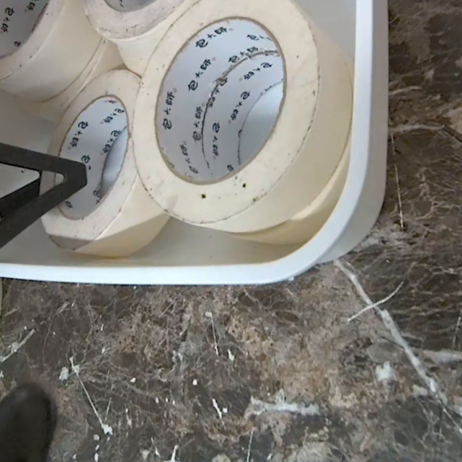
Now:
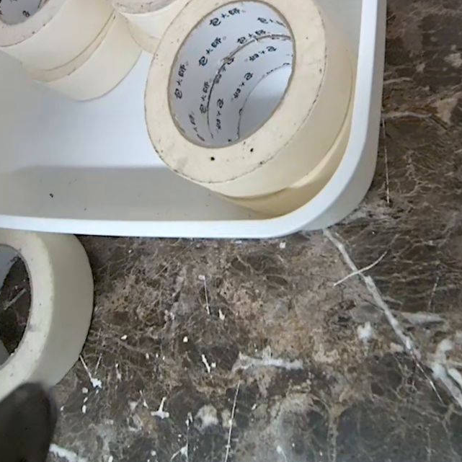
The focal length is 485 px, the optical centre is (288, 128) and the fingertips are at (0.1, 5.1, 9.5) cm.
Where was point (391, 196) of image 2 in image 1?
[405, 219]
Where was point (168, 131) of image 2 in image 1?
[157, 167]
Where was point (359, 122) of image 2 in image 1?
[359, 146]
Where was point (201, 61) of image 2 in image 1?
[190, 86]
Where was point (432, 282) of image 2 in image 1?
[455, 315]
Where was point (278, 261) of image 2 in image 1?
[287, 296]
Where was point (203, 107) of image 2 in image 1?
[197, 134]
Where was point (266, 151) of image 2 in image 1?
[259, 186]
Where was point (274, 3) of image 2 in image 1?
[262, 19]
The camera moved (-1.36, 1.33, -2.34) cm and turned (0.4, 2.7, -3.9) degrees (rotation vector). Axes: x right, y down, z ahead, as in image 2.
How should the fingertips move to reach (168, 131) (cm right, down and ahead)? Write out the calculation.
Match in image 1: (157, 167)
Lens distortion: small
Corrected for the turn = (157, 167) rotated by (-0.4, -2.7, 3.9) degrees = (130, 161)
Disparity in x = 130 - 168 = -38 px
Pixels from centre = 130 - 288 = -158 px
Depth = (focal length * move right - pixels from centre * move ahead) / disparity = (485 * (-1.36) - (-158) * (-2.34)) / (-38) = (-659.6 - 369.72) / (-38) = -1029.32 / (-38) = 27.1 cm
Right of the camera = (x - centre x) * depth / focal length = (168 - 288) * 27.1 / 485 = -6.7 cm
Down from the camera = (y - centre y) * depth / focal length = (131 - 128) * 27.1 / 485 = 0.2 cm
Offset = (right, down, depth) - fingertips = (-6.7, 0.2, 27.1) - (0.1, 5.1, 9.5) = (-6.8, -4.9, 17.6) cm
Between the fingers? no
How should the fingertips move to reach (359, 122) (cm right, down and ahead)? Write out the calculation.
Match in image 1: (359, 146)
Lens distortion: small
Corrected for the turn = (359, 146) rotated by (-0.4, -2.7, 3.9) degrees = (334, 153)
Disparity in y = 153 - 122 = 31 px
Pixels from centre = 153 - 128 = 25 px
Depth = (focal length * move down - pixels from centre * move ahead) / disparity = (485 * 1.33 - 25 * (-2.34)) / 31 = (645.05 - (-58.5)) / 31 = 703.55 / 31 = 22.7 cm
Right of the camera = (x - centre x) * depth / focal length = (359 - 288) * 22.7 / 485 = 3.3 cm
Down from the camera = (y - centre y) * depth / focal length = (122 - 128) * 22.7 / 485 = -0.3 cm
Offset = (right, down, depth) - fingertips = (3.3, -0.3, 22.7) - (0.1, 5.1, 9.5) = (3.2, -5.4, 13.2) cm
Between the fingers? no
